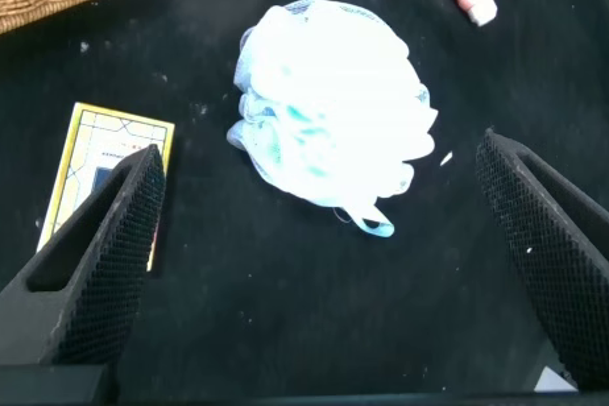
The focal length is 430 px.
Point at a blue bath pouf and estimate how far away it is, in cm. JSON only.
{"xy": [332, 103], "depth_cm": 25.5}
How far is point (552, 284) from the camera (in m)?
0.09
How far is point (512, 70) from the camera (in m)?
0.48
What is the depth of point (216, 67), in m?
0.33
